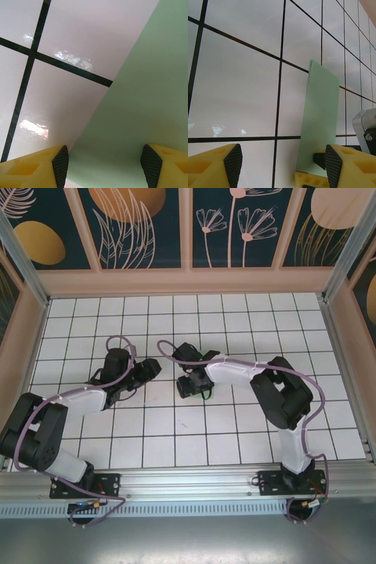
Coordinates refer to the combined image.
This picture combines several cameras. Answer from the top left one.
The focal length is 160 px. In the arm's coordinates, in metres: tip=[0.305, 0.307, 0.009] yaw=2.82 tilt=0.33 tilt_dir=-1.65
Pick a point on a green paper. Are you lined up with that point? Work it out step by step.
Green paper: pixel (166, 78)
Going straight down, the gripper lands at: (106, 152)
Offset right in the image ~ 0.033 m
Offset up in the image ~ 0.044 m
Image right, in the arm's axes = (cos(yaw), sin(yaw)) = (cos(2.82), sin(2.82)) = (-0.949, 0.316)
Image up, in the arm's axes = (-sin(yaw), cos(yaw)) = (-0.316, -0.949)
Move = offset right * image right + offset up * image up = 0.033 * (-0.949, 0.316) + 0.044 * (-0.316, -0.949) = (-0.045, -0.031) m
Target = tip + move = (0.305, 0.307) + (-0.045, -0.031) = (0.260, 0.276) m
Distance to move = sqrt((-0.045)**2 + (-0.031)**2) = 0.055 m
Lined up (within 0.02 m)? 0.055 >= 0.02, so no
